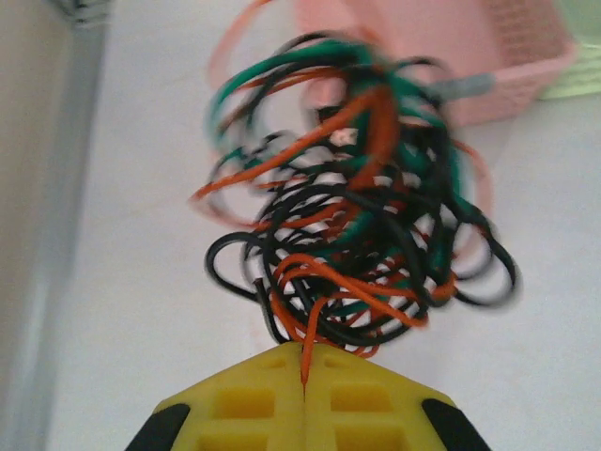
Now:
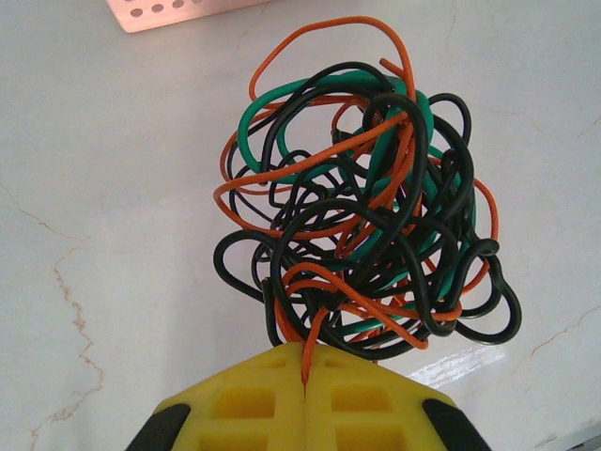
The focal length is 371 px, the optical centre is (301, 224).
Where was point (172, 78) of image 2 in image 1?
hidden
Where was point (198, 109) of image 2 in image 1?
hidden
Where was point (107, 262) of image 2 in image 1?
hidden
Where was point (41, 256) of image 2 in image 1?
[244, 302]
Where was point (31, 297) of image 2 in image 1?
[231, 331]
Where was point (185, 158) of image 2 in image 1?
hidden
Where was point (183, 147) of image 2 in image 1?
hidden
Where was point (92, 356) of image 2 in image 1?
hidden
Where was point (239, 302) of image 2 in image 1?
hidden
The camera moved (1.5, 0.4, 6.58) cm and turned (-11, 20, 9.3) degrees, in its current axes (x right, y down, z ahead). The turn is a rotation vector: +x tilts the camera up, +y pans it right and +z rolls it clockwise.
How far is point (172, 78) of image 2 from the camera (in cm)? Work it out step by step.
In image 1: hidden, so can't triangulate
Depth ≈ 27.8 cm
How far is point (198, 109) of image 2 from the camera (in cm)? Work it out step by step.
In image 1: hidden, so can't triangulate
Depth ≈ 27.7 cm
